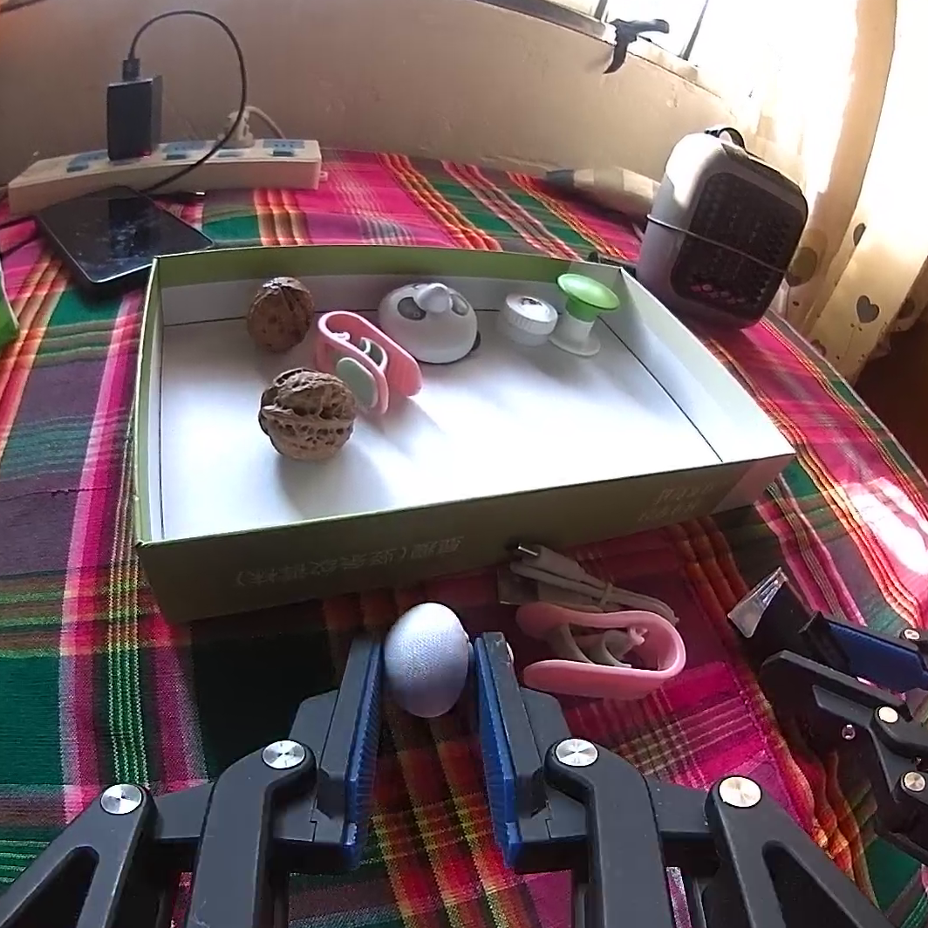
Question: Taking the power strip as the starting point, is the white round gadget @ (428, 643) up or down in the frame?
A: up B: down
Answer: B

Question: With the phone as the reference, is the power strip to its left or right in the image?
A: right B: left
Answer: A

Question: Getting the phone to the white round gadget means moving it which way on screen, right or left?
A: right B: left
Answer: A

Question: Look at the phone: is the pink clip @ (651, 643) to its left or its right in the photo?
A: left B: right
Answer: B

Question: Does the white round gadget measure under 0.7cm across?
A: No B: Yes
Answer: A

